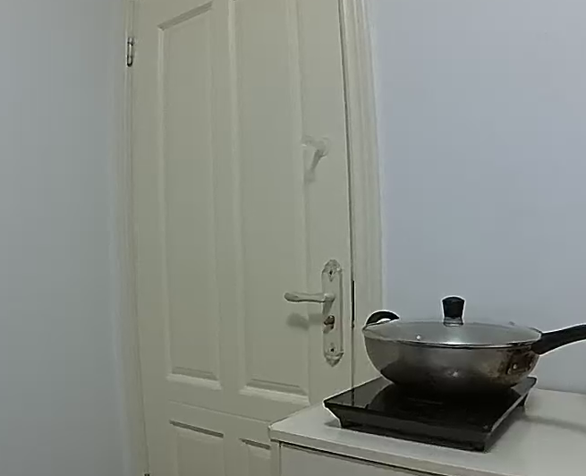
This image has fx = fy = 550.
What's the depth to the surface at (204, 295) (m)?

1.64 m

Need depth of the surface at (142, 100) from the camera. Give it in m.

1.80 m

Depth to the surface at (480, 437), please. Give it in m.

0.70 m

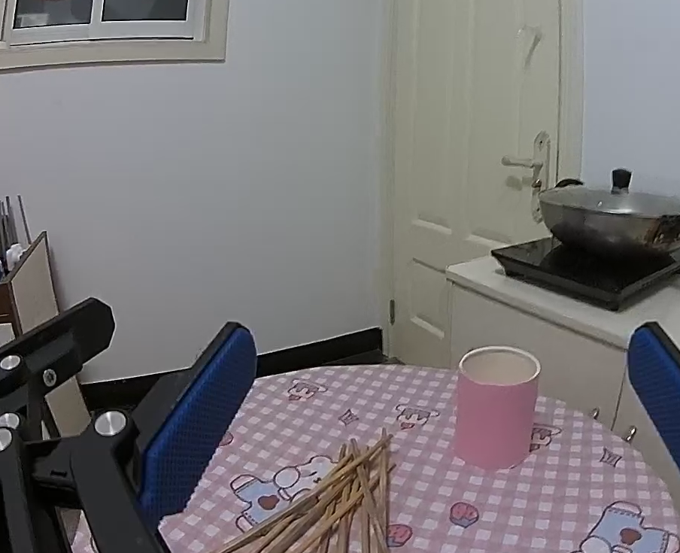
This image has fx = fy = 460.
What's the depth to the surface at (320, 271) (m)?

1.98 m

Need depth of the surface at (59, 302) from the camera. Give it in m.

1.55 m

Depth to the surface at (65, 186), please. Give it in m.

1.45 m

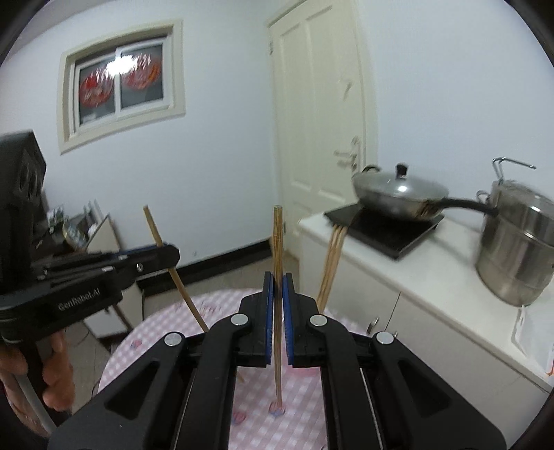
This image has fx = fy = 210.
What's the depth to the surface at (199, 118) (m)?

1.35 m

Need depth of the surface at (424, 294) from the camera. Give it in m.

0.34 m

Depth to the surface at (347, 98), please. Give it in m.

0.90 m

